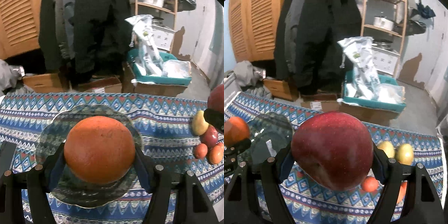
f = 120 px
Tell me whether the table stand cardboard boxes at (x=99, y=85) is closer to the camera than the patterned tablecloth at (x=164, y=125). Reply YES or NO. NO.
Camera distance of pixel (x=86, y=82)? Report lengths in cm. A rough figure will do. About 78 cm.
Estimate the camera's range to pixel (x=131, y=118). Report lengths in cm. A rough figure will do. About 32 cm.
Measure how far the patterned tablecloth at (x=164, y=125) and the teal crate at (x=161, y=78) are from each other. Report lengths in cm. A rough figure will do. About 28 cm.
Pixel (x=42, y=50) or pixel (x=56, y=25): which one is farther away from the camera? Pixel (x=42, y=50).
